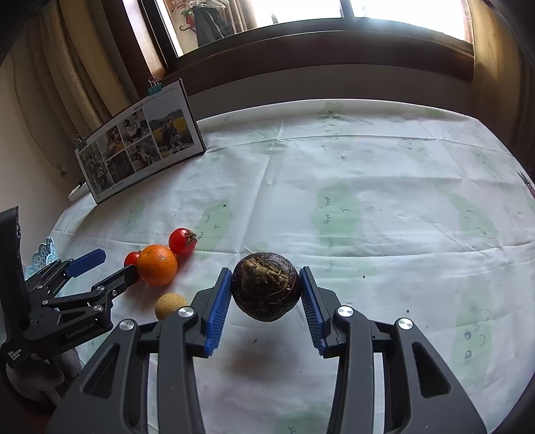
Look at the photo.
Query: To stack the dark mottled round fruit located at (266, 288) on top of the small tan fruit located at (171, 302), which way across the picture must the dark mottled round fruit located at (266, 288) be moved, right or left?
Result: Left.
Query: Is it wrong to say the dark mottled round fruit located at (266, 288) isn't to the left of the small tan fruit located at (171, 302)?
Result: No.
